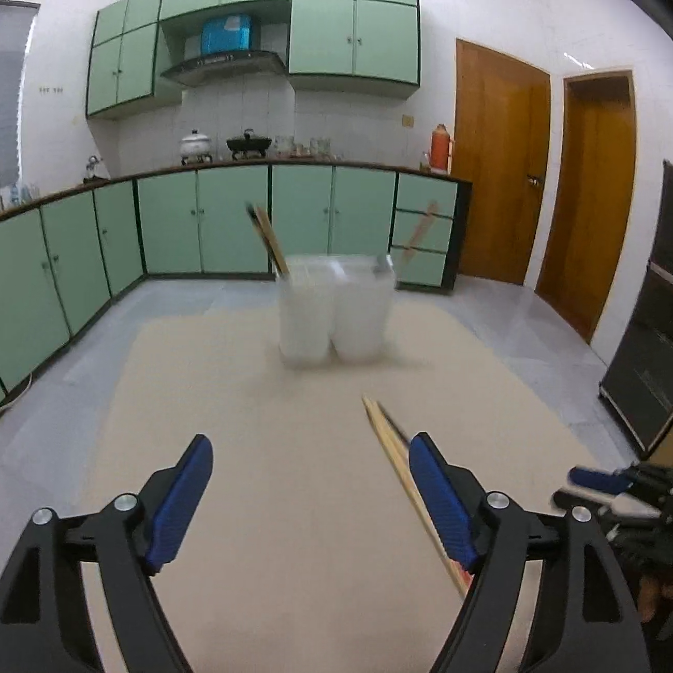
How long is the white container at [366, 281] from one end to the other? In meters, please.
Around 0.147 metres.
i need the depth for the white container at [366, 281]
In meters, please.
Around 0.365 metres.
